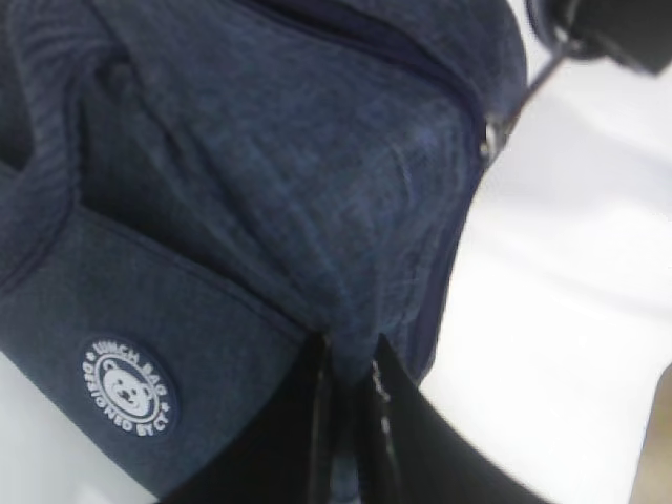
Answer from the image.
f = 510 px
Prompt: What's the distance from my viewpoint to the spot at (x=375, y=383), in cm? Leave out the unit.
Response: 9.1

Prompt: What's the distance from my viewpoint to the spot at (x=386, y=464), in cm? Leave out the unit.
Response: 7.0

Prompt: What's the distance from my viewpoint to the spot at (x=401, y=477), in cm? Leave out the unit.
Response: 6.6

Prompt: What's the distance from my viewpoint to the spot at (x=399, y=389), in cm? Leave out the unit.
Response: 9.1

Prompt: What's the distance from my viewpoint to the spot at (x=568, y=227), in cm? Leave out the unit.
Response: 27.6

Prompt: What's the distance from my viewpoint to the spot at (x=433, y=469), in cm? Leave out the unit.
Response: 6.8

